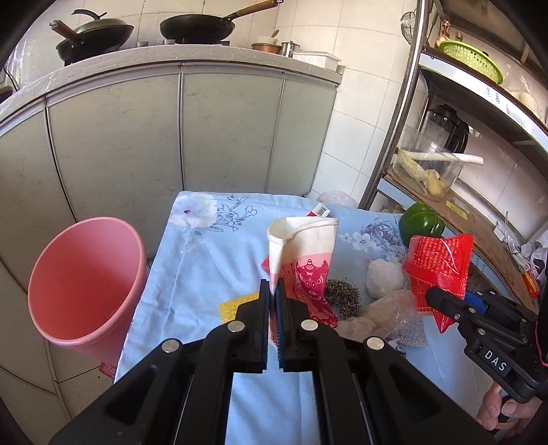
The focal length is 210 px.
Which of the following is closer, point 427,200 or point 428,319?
point 428,319

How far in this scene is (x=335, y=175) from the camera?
3.552ft

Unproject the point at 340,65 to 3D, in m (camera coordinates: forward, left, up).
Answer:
(0.735, -0.323, 0.796)

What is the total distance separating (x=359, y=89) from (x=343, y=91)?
0.089 metres

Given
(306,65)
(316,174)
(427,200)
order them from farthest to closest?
(316,174)
(306,65)
(427,200)

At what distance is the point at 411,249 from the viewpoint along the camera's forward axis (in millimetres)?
184

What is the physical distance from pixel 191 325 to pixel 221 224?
0.539 ft

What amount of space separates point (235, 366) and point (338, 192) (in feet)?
3.508

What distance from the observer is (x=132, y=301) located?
18.6cm

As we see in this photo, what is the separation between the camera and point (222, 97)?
1.791ft

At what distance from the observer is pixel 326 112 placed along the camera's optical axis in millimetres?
898

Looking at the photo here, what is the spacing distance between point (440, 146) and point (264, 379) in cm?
68.7

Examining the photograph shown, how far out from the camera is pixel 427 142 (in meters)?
0.445

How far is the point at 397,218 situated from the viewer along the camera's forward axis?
390 mm

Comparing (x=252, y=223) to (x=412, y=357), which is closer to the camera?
(x=412, y=357)

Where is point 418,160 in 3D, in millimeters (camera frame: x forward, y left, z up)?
(497, -434, 216)

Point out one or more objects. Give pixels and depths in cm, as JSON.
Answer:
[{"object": "crushed paper cup", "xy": [303, 255], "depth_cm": 12.5}]

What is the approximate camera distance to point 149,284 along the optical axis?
209mm
